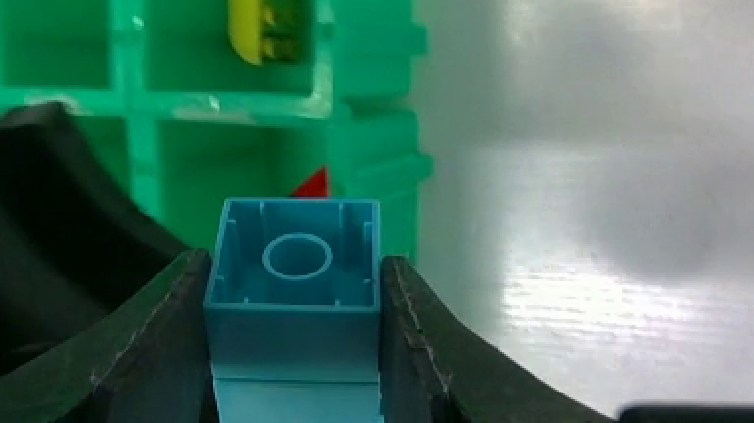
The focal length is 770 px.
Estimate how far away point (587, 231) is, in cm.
33.6
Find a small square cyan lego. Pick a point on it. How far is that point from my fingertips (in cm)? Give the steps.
Where the fingertips would meet: at (294, 271), depth ≈ 14.9 cm
Small square cyan lego: at (292, 307), depth ≈ 13.5 cm
Forward = object depth - fingertip depth = 13.5 - 14.9 = -1.4 cm
Right of the fingertips ≈ 0.0 cm
Down from the fingertips ≈ 0.5 cm
Total distance = √(forward² + right² + down²) = √((-1.4)² + 0.0² + 0.5²) = 1.5 cm
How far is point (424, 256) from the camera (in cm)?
38.6
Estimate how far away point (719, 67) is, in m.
0.30
